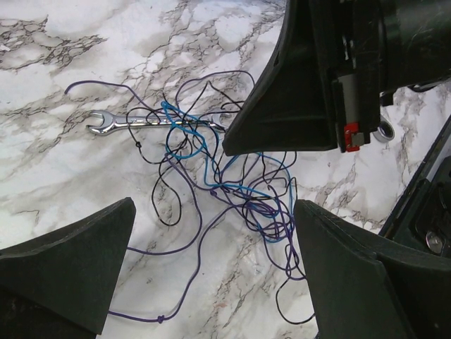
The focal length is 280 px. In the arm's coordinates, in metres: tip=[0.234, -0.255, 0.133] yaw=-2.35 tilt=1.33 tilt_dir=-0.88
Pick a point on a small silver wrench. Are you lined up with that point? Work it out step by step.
Small silver wrench: at (113, 123)
Going straight down, the gripper lands at: (172, 244)
Offset right in the picture ≈ -0.067 m
Offset up in the picture ≈ 0.108 m
Picture right, in the arm's axes = (cos(yaw), sin(yaw)) = (cos(-2.35), sin(-2.35)) = (-0.703, -0.711)
Picture up, in the arm's axes = (-sin(yaw), cos(yaw)) = (0.711, -0.703)
Move = offset right * picture right + offset up * picture up = -0.067 * (-0.703, -0.711) + 0.108 * (0.711, -0.703) = (0.124, -0.028) m
Goal = tip + move = (0.234, -0.255) + (0.124, -0.028) = (0.358, -0.283) m
Length of the move = sqrt(0.124^2 + (-0.028)^2) = 0.127 m
Lined up (within 0.02 m)? 0.127 >= 0.02, so no
